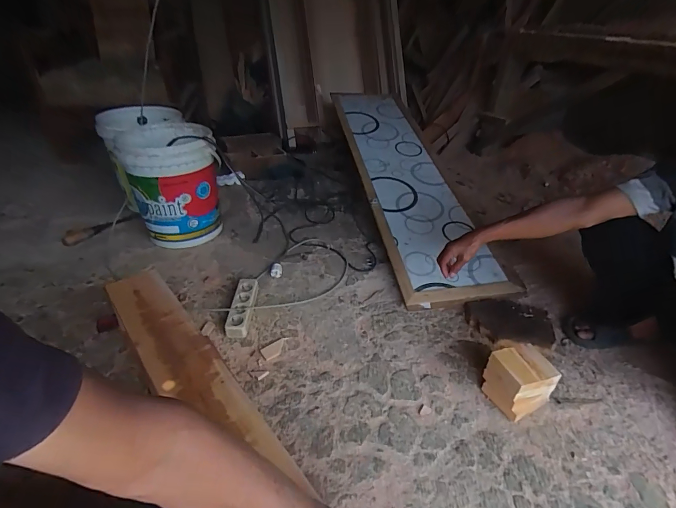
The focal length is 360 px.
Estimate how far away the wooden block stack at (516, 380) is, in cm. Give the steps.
Endpoints: (491, 351), (544, 404)
Physical span ≈ 17.4 cm
Span in the image = √((544 − 491)² + (404 − 351)²) = 75 px
Depth = focal length × physical span ÷ span in the image = 360 × 17.4 ÷ 75 = 83.5 cm
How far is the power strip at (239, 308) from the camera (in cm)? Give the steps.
Endpoints: (249, 278), (233, 338)
Physical span ≈ 18.0 cm
Span in the image = √((249 − 233)² + (338 − 278)²) = 62 px
Depth = focal length × physical span ÷ span in the image = 360 × 18.0 ÷ 62 = 104.5 cm
